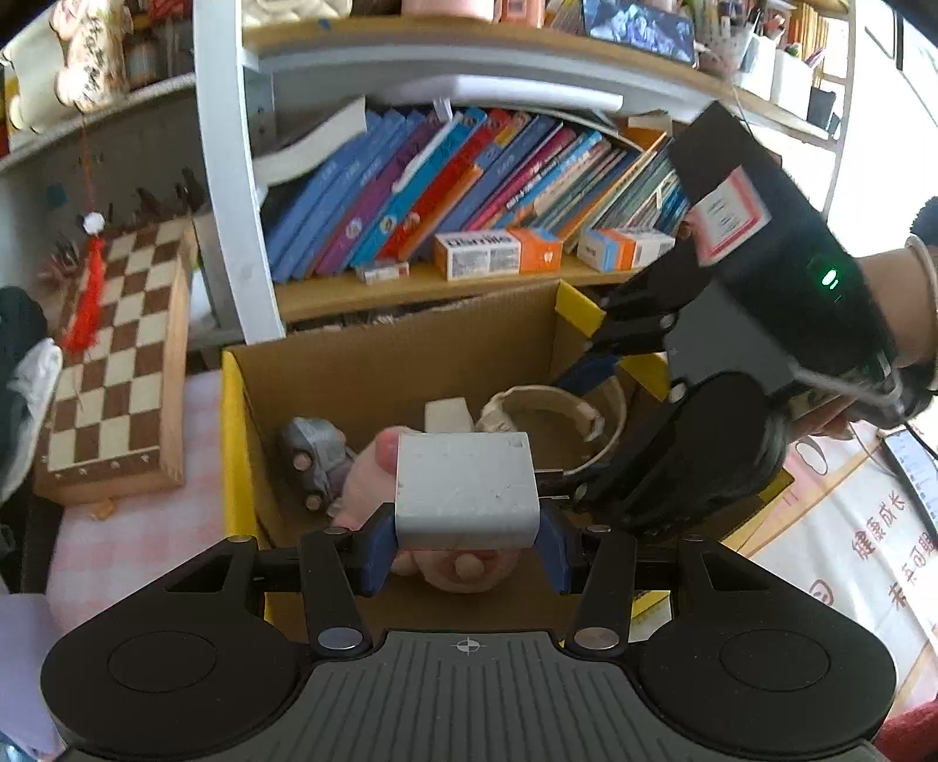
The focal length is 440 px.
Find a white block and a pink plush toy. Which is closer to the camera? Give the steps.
White block: pixel (467, 490), depth ≈ 14.3 cm
Pink plush toy: pixel (369, 485), depth ≈ 22.3 cm
Compare the depths: 14.3 < 22.3
Answer: white block
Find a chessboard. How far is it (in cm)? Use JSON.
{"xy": [112, 432], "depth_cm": 25.5}
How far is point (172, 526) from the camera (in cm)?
26.5
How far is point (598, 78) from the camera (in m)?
0.507
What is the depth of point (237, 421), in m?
0.204
